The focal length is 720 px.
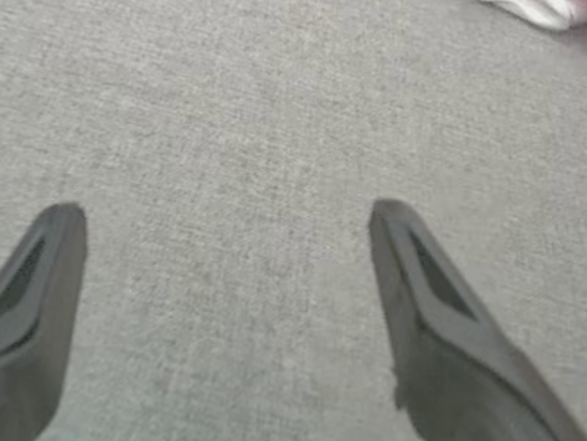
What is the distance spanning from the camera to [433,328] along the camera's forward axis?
0.086 metres

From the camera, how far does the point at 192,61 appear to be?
8.09 inches

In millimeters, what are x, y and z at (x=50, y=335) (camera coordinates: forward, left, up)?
(83, 28, -14)

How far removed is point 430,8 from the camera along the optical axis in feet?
0.890

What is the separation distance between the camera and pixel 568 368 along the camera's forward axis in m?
0.182

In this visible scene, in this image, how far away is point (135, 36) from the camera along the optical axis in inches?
8.05

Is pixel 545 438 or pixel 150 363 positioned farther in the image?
pixel 150 363

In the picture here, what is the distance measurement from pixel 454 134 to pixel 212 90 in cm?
7.6

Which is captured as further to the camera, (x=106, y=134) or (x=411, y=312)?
(x=106, y=134)

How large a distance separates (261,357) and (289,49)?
0.107 metres

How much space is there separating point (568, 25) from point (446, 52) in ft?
0.241

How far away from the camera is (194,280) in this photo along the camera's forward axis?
0.528 feet

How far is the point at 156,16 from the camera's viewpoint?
0.213 metres

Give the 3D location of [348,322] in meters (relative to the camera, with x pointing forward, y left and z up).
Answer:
(0.168, -0.012, -0.023)

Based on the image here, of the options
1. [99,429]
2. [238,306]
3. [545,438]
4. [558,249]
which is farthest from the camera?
[558,249]

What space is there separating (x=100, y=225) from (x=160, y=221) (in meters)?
0.014

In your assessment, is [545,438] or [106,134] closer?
[545,438]

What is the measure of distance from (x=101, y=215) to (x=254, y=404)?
0.054 metres

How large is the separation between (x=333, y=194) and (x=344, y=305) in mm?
33

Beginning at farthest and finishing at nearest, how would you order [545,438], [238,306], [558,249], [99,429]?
[558,249] → [238,306] → [99,429] → [545,438]

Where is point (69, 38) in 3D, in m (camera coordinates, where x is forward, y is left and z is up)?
(0.195, 0.063, 0.051)

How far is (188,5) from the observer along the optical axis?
8.76 inches

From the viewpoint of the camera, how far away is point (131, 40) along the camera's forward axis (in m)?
0.202
